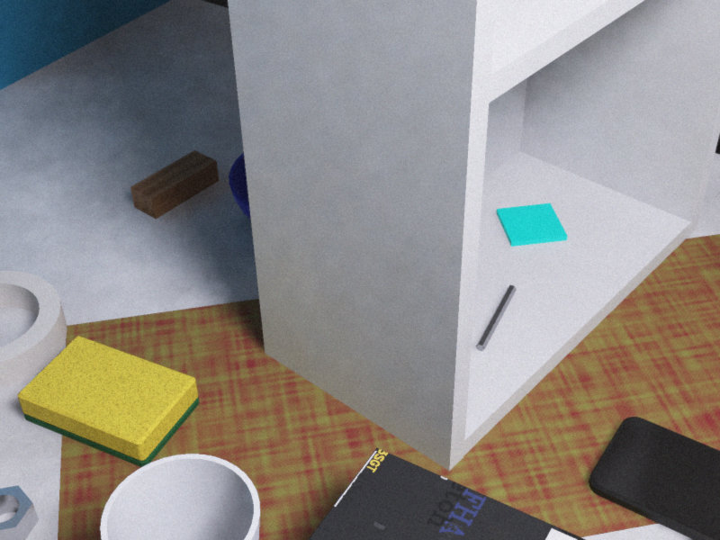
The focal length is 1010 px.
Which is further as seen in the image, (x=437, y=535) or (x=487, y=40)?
(x=437, y=535)

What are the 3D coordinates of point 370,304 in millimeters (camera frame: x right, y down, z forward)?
(6, 21, 614)

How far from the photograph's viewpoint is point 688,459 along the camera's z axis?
2.098 feet

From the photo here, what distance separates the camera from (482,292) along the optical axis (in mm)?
758

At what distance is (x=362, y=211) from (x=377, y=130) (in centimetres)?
5.9

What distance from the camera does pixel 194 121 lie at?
99.2 centimetres

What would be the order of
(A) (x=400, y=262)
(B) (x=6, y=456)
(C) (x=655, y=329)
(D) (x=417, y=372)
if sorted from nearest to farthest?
(A) (x=400, y=262), (D) (x=417, y=372), (B) (x=6, y=456), (C) (x=655, y=329)

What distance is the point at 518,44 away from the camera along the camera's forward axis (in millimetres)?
506

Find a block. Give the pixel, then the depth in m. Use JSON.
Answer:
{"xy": [175, 184], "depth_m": 0.869}

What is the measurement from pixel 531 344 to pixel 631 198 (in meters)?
0.206

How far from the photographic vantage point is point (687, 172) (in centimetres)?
80.2

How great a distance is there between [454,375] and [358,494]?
91 millimetres

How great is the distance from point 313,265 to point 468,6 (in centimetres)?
23.0

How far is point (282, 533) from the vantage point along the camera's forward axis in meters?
0.611

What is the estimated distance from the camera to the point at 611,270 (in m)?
0.776

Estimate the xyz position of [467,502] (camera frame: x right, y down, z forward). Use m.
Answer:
(0.058, 0.126, 0.549)

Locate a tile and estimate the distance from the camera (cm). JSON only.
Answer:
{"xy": [531, 224], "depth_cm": 81.6}

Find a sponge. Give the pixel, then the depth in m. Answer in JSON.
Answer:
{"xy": [110, 400], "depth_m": 0.664}

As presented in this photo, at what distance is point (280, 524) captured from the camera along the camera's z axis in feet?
2.022

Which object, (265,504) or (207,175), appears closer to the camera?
(265,504)
